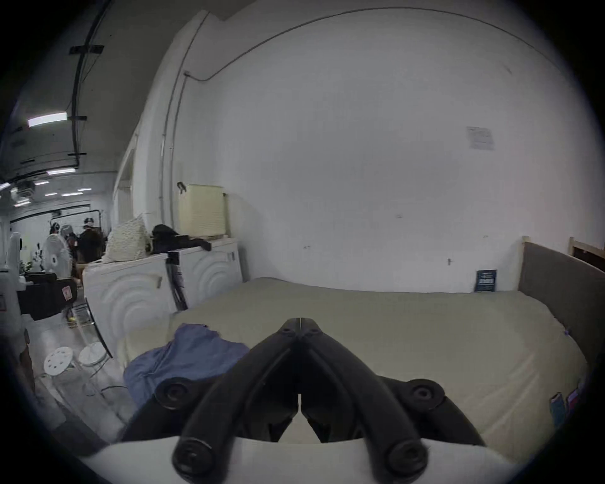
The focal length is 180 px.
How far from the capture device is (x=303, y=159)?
4.006ft

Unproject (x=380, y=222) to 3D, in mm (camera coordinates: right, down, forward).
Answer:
(483, -124, 1048)

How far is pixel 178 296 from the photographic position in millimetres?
995

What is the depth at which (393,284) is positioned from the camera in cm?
105.1

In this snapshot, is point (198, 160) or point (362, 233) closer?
point (362, 233)

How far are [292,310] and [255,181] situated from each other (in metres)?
1.105

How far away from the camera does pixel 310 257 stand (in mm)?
1309

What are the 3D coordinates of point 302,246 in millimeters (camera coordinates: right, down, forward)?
(-5, 30, 1330)

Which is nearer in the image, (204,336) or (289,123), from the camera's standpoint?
(204,336)

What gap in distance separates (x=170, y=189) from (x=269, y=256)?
1.396 meters

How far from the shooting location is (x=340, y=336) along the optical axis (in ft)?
2.101

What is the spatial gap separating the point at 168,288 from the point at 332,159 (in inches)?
53.53

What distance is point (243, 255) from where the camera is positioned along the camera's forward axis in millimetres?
1648

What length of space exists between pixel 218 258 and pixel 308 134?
1151mm

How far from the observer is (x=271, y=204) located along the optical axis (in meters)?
1.407

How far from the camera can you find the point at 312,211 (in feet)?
4.115

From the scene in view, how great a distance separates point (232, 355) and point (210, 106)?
102.08 inches

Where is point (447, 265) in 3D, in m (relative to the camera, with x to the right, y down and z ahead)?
(0.900, 0.140, 0.870)

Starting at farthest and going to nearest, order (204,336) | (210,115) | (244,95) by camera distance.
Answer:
1. (210,115)
2. (244,95)
3. (204,336)

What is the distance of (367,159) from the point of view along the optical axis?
1.021 m

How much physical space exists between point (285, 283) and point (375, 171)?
996 mm

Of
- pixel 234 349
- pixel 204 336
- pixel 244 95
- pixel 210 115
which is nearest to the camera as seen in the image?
pixel 234 349

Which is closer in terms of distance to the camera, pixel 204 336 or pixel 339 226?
pixel 204 336
